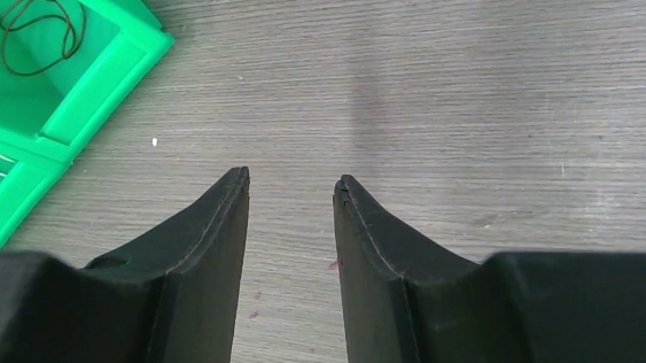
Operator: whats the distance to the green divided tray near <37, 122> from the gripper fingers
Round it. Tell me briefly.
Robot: 23 centimeters from the fingertips.
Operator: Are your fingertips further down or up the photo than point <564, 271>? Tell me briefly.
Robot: In the photo, the fingertips appear further up.
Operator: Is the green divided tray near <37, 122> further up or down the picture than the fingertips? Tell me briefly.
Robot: The green divided tray near <37, 122> is further up in the picture.
